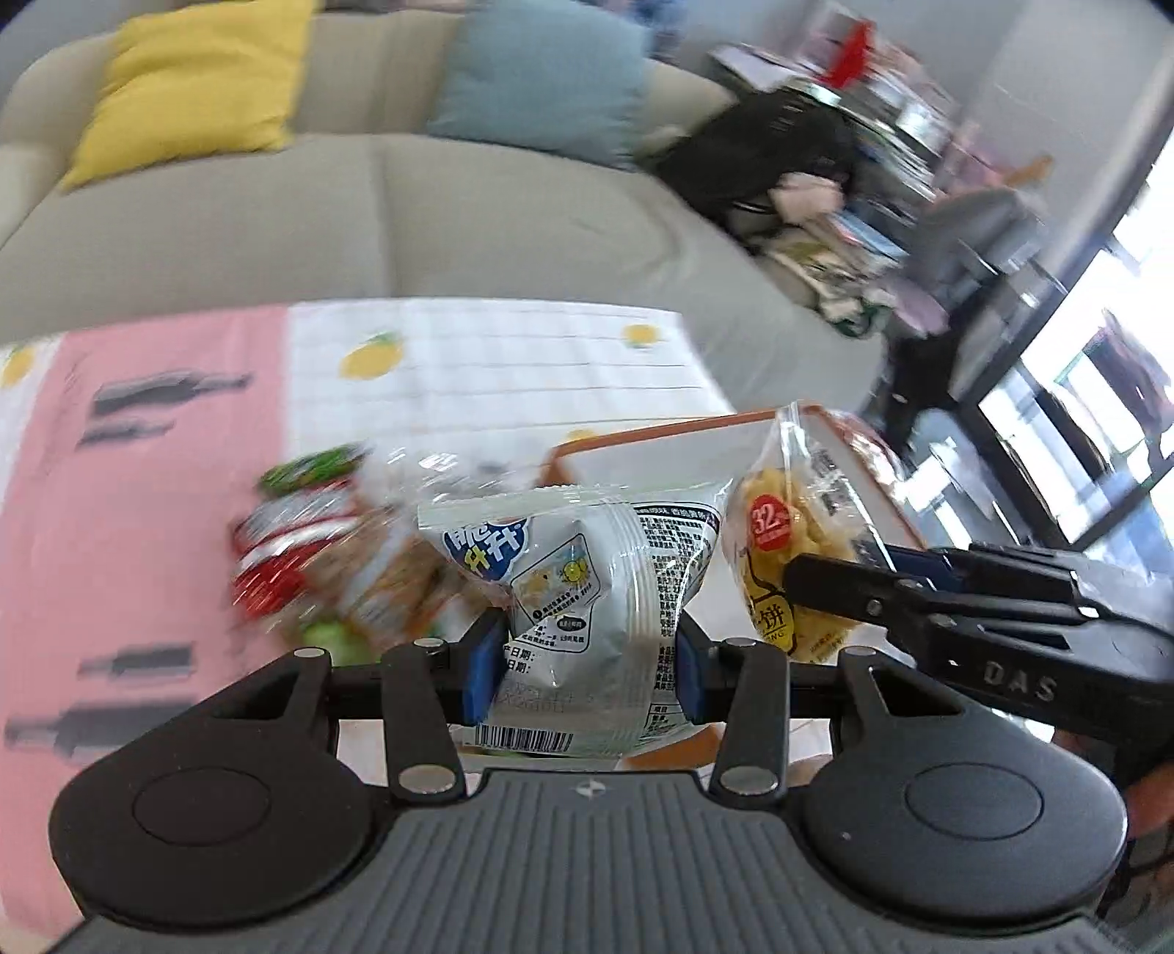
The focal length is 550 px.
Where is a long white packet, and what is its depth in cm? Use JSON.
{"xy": [593, 571], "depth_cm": 12.8}
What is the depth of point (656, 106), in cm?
107.3
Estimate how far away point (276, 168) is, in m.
0.667
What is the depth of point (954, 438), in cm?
182.5
